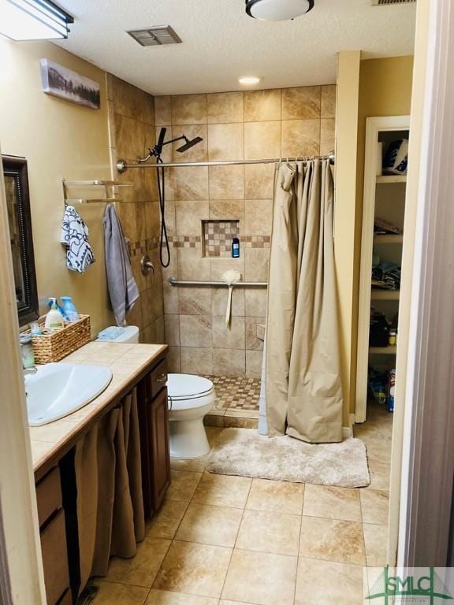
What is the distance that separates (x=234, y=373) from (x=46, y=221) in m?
2.30

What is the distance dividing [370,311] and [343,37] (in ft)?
5.74

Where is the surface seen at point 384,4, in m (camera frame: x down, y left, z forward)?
(-1.27, -0.67, 2.15)

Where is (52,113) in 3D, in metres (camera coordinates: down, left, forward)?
(-0.96, 0.89, 2.57)

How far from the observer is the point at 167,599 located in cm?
207

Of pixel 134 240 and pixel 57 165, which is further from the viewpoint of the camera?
pixel 134 240

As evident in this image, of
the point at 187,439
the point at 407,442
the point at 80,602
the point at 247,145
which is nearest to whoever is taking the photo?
the point at 407,442

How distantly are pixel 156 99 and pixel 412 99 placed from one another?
3.52 metres

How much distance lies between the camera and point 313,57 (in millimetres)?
2975

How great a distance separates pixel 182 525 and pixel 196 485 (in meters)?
0.35

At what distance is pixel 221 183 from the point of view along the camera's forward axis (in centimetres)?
405

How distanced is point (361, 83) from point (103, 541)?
9.48ft

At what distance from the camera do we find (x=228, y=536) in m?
2.46

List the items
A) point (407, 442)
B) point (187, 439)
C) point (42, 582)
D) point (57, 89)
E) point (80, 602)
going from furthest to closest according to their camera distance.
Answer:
point (187, 439) > point (57, 89) > point (80, 602) > point (42, 582) > point (407, 442)

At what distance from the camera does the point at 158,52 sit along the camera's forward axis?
278 cm

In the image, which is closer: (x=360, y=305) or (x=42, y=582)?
(x=42, y=582)

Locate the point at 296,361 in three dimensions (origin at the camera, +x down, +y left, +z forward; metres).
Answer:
(0.38, -0.45, 3.26)

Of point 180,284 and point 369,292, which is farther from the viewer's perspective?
point 180,284

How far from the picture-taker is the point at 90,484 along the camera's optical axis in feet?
6.34

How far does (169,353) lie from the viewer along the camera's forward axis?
4453mm

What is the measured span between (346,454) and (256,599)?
1.26 metres

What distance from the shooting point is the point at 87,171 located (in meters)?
2.97

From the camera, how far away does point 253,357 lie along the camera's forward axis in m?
4.29
